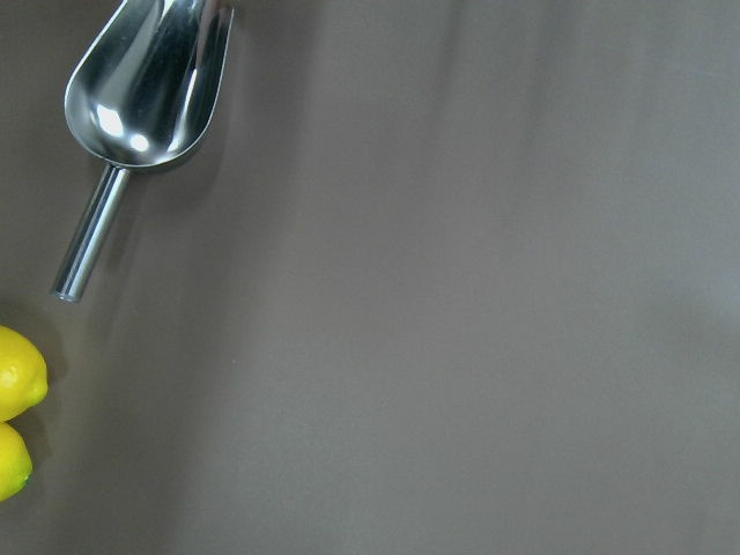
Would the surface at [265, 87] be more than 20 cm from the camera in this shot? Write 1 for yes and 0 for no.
1

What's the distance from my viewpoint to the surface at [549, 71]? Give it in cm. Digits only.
39.8

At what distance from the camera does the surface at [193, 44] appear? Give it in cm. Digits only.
38.3

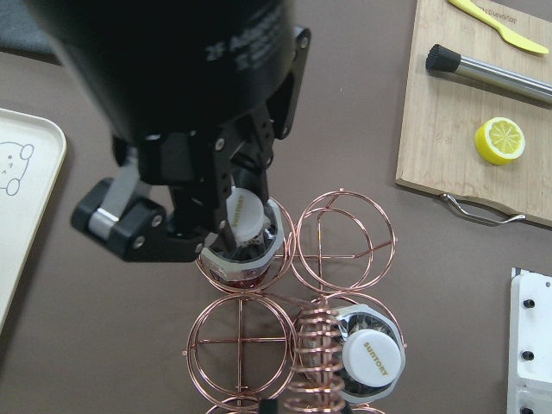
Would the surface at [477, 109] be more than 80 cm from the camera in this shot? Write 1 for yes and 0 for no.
0

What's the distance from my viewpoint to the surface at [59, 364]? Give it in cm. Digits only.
38.5

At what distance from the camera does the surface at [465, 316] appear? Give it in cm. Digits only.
47.3

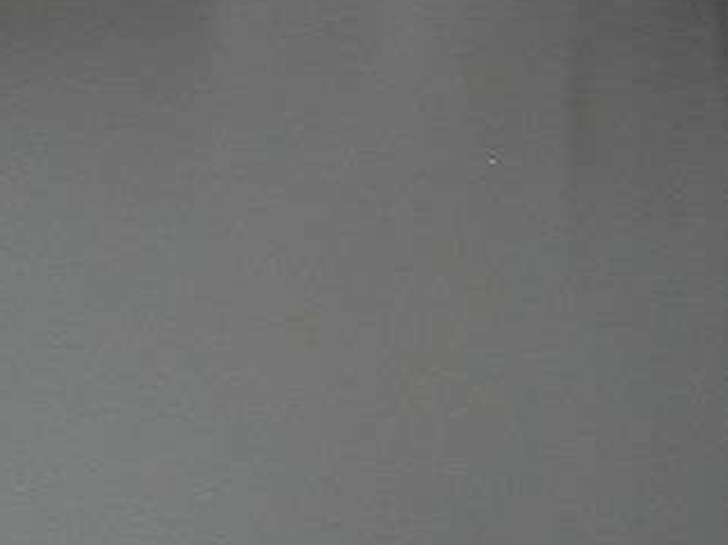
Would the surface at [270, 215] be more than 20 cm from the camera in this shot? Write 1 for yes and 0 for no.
1

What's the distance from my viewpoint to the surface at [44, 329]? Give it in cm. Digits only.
33.8

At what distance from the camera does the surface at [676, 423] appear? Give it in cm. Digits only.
34.6

